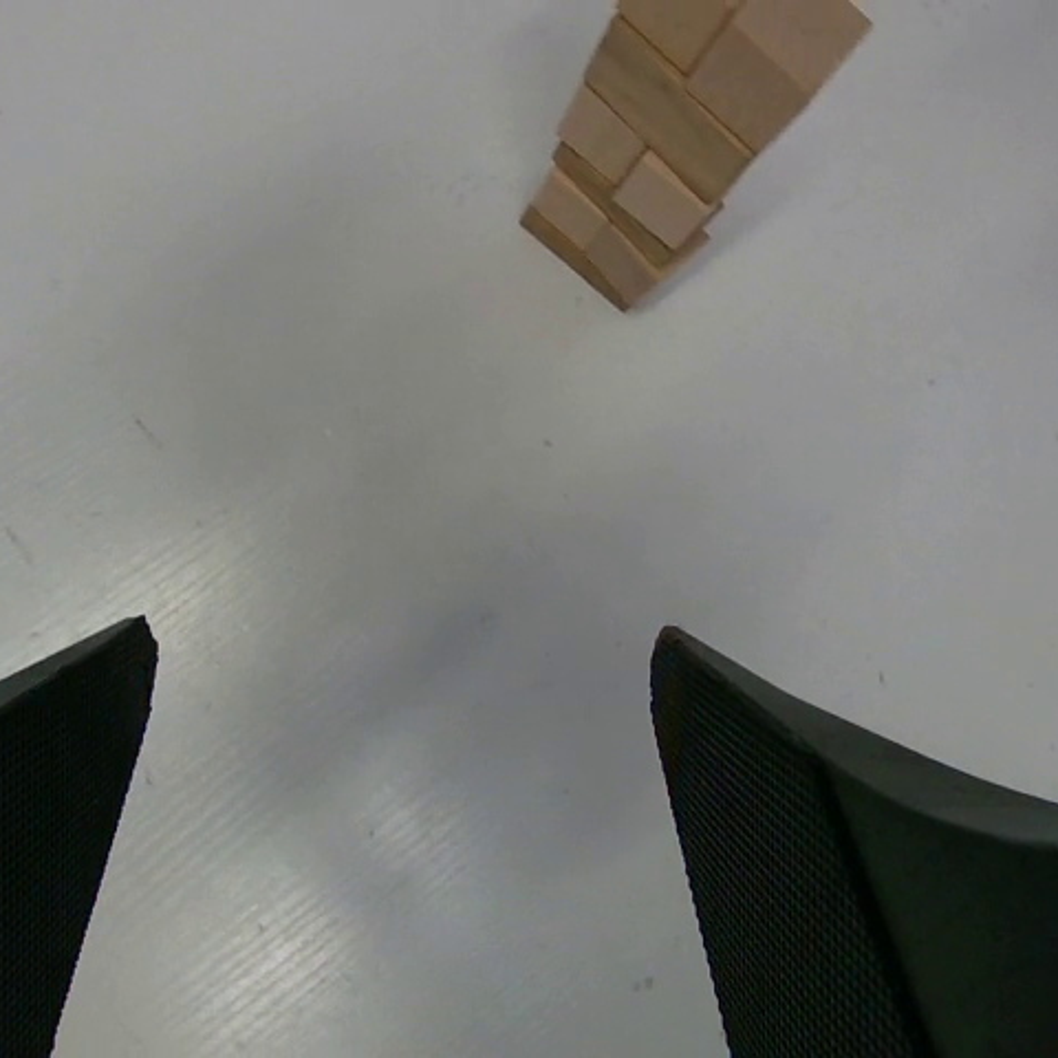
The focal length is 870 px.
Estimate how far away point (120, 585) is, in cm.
33.1
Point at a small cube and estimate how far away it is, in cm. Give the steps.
Location: (651, 192)
Edge pixels: (630, 173), (692, 232)
Size in pixels = √((692 − 630)² + (232 − 173)²) = 86 px
Actual size ≈ 2.9 cm
Depth = focal length × actual size / size in pixels = 870 × 2.9 / 86 = 29.3 cm
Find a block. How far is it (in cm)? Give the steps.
Location: (594, 131)
Edge pixels: (569, 109), (633, 163)
Size in pixels = √((633 − 569)² + (163 − 109)²) = 84 px
Actual size ≈ 2.8 cm
Depth = focal length × actual size / size in pixels = 870 × 2.8 / 84 = 29.0 cm
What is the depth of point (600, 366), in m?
0.367
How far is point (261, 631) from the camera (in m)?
0.337
